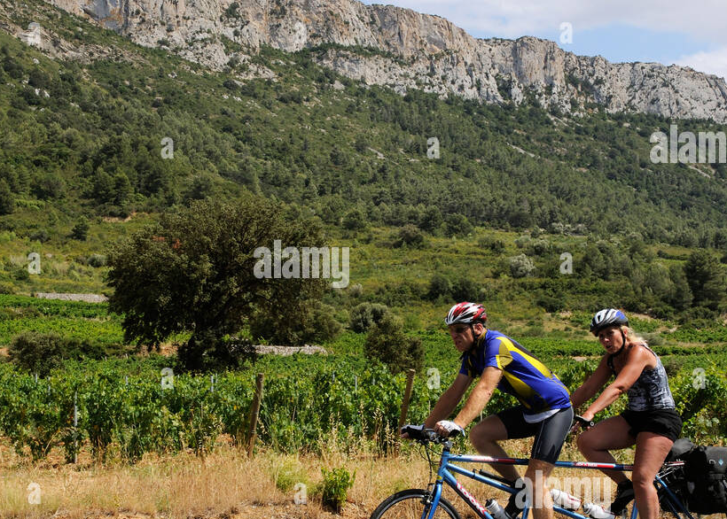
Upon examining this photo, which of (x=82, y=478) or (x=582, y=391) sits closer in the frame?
(x=582, y=391)

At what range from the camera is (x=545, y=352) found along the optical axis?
189 ft

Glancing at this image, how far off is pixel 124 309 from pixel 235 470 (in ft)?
96.5

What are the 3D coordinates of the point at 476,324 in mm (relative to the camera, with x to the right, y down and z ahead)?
(761, 446, 5497)

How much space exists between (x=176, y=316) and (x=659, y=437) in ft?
103

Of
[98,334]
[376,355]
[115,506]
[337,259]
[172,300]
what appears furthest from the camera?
[337,259]

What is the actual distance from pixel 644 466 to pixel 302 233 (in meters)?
32.0

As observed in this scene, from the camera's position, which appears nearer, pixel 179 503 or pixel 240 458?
pixel 179 503

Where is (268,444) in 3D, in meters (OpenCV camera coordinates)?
(-1.93, 3.75, 15.97)

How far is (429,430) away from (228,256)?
30947 millimetres

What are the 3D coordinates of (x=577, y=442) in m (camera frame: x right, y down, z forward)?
(1.62, 1.39, 6.14)

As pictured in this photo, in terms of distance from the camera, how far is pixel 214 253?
116ft

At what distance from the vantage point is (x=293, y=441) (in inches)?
605

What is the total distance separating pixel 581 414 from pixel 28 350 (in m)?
39.1

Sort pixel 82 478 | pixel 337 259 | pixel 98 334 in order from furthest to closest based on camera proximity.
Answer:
pixel 337 259
pixel 98 334
pixel 82 478

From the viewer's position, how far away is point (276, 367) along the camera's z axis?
123 ft

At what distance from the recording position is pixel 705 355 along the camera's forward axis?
58.7 metres

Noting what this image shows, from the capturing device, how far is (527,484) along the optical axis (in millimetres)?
5505

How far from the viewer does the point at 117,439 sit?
14916 millimetres

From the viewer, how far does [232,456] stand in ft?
33.2

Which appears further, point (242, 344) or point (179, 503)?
point (242, 344)

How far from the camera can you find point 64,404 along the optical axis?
15.4 meters

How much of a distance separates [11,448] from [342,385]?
724 centimetres
